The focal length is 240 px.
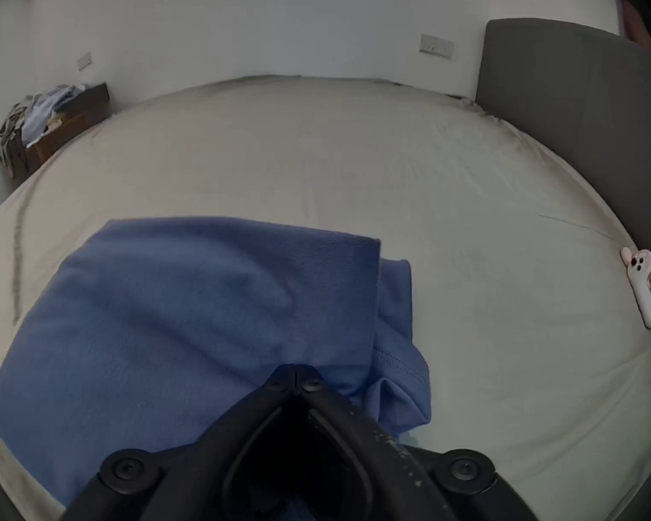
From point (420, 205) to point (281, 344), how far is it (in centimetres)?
18.2

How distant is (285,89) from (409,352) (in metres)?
0.868

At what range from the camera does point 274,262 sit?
0.129m

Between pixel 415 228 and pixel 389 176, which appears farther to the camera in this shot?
pixel 389 176

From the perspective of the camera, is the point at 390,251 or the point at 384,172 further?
the point at 384,172

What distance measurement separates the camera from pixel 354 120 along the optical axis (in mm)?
415

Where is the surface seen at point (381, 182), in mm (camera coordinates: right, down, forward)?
(61, -84, 249)

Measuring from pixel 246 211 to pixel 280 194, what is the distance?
0.039 m

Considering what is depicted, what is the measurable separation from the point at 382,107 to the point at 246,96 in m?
0.422

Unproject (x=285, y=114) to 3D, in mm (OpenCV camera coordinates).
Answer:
(-74, -296, 431)

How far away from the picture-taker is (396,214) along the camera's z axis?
0.211 meters

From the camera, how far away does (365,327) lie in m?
0.118

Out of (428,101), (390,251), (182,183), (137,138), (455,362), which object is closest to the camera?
(455,362)

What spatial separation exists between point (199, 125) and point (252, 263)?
44.9 centimetres

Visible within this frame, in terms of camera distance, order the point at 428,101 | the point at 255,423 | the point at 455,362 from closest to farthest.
the point at 255,423, the point at 455,362, the point at 428,101

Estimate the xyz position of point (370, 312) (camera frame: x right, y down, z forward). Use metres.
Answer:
(0.023, 0.026, 0.120)

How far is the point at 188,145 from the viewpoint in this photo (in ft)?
1.062

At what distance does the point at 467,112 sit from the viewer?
67.0 cm

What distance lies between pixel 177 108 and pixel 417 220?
0.838m

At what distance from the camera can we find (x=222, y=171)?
254 millimetres

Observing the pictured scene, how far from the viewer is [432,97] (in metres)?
0.797

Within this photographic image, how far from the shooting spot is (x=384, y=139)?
0.347 m

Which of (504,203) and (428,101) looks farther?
(428,101)
